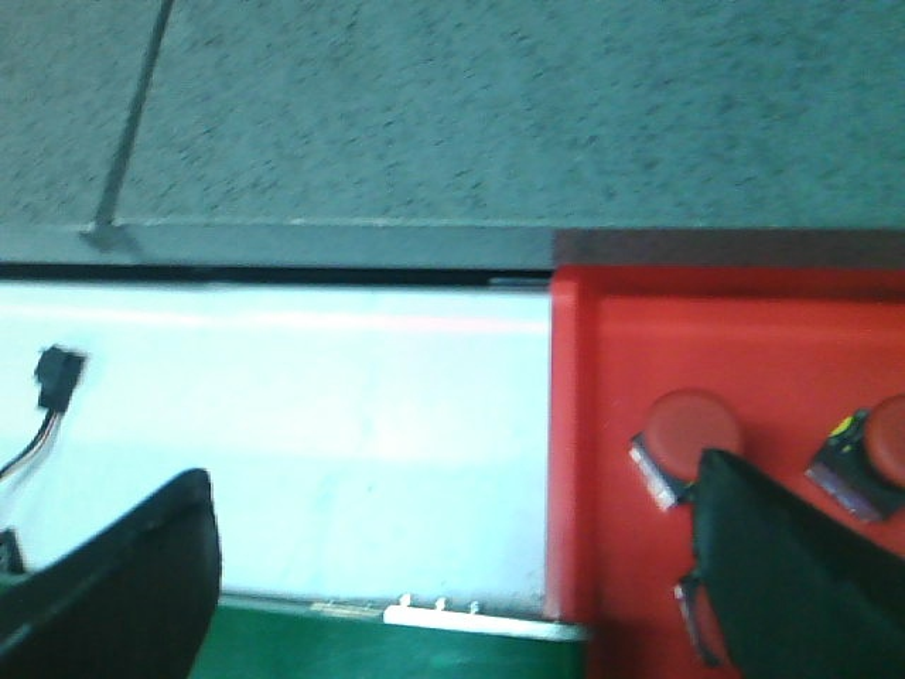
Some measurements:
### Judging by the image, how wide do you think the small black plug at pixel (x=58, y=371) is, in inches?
It's about 0.9 inches across.

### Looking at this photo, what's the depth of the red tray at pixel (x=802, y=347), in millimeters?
Somewhere near 354 millimeters.

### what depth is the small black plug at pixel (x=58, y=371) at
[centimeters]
Roughly 41.5 centimeters from the viewpoint.

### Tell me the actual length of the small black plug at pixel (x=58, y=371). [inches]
I make the small black plug at pixel (x=58, y=371) about 1.4 inches.

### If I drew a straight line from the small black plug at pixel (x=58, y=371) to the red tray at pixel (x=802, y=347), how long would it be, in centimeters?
Straight line: 41.4 centimeters.

